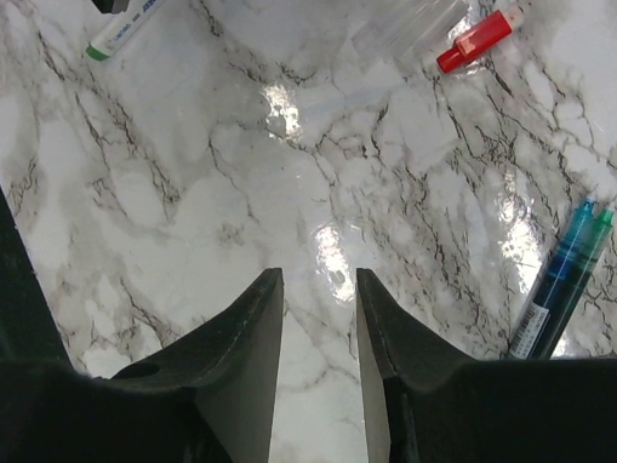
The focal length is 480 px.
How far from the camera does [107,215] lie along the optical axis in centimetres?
29.1

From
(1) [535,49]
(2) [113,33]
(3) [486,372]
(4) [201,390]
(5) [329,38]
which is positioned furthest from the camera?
(2) [113,33]

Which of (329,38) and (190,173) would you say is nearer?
(329,38)

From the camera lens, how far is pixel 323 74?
0.239m

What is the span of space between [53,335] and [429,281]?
24.6cm

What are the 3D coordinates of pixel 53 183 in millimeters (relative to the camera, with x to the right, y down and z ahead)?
(-154, -29, 297)

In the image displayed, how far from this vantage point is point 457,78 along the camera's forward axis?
0.729ft

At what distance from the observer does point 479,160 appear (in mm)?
228

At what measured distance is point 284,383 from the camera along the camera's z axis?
0.935ft

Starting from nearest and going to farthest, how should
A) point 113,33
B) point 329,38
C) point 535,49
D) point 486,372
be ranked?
point 486,372, point 535,49, point 329,38, point 113,33

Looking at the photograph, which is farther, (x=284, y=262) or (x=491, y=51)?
(x=284, y=262)

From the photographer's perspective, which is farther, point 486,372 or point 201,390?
point 201,390

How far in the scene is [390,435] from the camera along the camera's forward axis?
0.053 meters

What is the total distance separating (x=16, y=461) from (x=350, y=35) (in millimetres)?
230

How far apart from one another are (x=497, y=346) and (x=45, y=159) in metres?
0.282

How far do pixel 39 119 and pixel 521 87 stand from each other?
271 mm

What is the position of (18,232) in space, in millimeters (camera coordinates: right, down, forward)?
(-184, 0, 312)

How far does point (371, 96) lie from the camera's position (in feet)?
0.771

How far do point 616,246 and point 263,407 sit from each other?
195 millimetres

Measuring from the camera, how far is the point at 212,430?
0.068 metres

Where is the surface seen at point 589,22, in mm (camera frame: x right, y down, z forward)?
(126, -94, 202)

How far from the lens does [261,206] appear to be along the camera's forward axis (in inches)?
10.38

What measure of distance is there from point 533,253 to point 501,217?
0.080 feet
